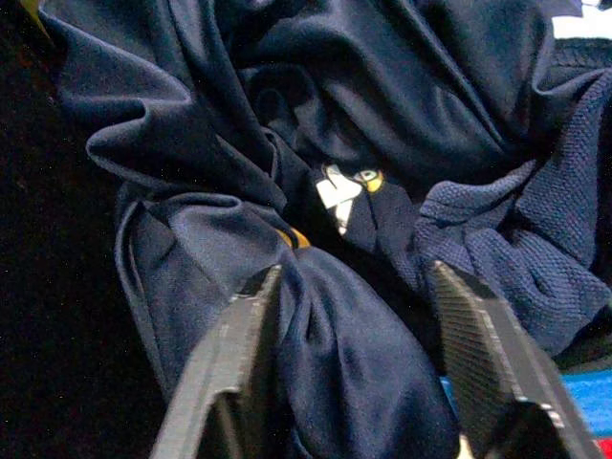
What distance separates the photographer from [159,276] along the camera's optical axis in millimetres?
132

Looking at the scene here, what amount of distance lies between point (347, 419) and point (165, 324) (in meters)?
0.065

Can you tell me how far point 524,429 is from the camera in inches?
2.57

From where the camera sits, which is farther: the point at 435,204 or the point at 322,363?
the point at 435,204

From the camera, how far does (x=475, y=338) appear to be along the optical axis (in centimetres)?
7.6

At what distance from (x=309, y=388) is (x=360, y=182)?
0.275 feet

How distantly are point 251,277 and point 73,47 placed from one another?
0.088m

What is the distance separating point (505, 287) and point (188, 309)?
102 millimetres

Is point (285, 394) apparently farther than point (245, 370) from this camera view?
Yes

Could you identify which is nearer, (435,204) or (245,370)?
(245,370)

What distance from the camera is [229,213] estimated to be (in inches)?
4.86

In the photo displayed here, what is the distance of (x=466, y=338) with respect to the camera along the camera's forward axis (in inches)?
3.20

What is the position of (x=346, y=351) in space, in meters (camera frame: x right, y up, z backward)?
(0.010, -0.034, -0.108)

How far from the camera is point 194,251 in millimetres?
114

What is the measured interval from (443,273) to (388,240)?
0.051m

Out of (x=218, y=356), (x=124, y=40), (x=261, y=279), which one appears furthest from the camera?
(x=124, y=40)

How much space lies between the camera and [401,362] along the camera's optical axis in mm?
107

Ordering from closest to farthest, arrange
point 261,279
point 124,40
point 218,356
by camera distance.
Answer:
point 218,356 → point 261,279 → point 124,40

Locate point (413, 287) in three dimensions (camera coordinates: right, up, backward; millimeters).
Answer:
(36, -21, -136)

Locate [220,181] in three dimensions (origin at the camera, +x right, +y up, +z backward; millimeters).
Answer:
(-32, 17, -140)

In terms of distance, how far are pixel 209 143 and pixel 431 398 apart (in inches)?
3.92

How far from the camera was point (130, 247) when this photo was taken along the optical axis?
0.140 meters

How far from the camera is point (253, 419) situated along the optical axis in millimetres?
74
